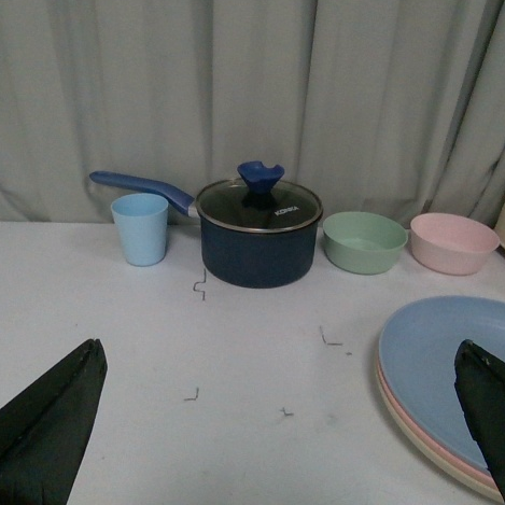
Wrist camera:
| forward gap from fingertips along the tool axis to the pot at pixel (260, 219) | 40 cm |
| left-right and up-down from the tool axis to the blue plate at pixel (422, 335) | right 20 cm, then down 24 cm |
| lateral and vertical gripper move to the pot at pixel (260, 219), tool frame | right 3 cm, then down 16 cm |
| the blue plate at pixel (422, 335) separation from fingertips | 42 cm |
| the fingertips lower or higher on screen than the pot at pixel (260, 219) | lower |
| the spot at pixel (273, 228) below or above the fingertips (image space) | above |
